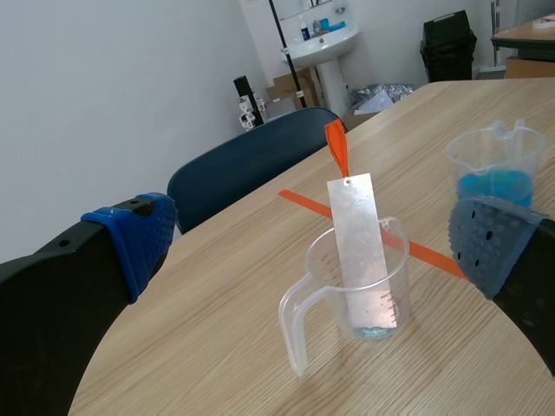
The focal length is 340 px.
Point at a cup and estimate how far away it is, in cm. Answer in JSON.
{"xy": [373, 311], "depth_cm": 28.4}
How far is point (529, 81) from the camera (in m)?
0.69
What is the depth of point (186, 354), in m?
0.39
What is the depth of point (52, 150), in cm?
104.3
